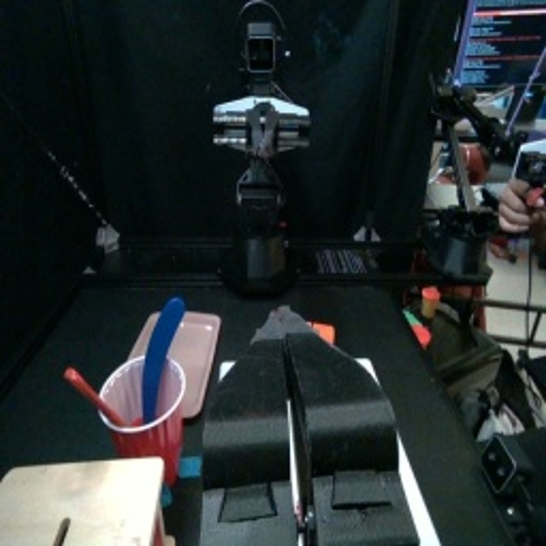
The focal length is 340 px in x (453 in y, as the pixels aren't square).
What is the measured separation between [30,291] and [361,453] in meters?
0.702

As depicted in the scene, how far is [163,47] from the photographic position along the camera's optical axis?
0.783 m

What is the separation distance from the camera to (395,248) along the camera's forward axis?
0.805 m

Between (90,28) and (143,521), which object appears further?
(90,28)

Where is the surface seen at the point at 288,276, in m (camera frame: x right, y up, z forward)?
(0.031, -0.001, 0.702)

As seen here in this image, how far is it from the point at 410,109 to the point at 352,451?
0.876 m

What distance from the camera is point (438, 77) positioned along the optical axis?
765 mm

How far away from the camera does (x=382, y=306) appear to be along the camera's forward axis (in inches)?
25.58

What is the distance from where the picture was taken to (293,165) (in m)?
0.870

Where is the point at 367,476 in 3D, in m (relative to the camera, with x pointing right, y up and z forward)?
(0.020, -0.032, 0.071)

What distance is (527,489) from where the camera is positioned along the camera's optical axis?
376 mm

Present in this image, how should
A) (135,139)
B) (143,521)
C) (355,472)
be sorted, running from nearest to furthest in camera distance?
(355,472) → (143,521) → (135,139)

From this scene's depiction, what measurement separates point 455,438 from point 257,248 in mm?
419

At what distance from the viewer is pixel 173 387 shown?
0.407 metres

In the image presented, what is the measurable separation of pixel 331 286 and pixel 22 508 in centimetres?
54.7

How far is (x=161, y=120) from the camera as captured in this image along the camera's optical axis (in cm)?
83.6

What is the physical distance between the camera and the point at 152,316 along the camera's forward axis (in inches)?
23.81

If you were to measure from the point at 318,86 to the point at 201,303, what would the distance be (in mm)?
492

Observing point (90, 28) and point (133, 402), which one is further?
point (90, 28)

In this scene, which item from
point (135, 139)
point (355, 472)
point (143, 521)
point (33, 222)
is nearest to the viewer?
point (355, 472)

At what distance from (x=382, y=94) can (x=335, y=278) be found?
37.0cm

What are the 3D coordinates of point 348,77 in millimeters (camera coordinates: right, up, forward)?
(180, 358, 802)
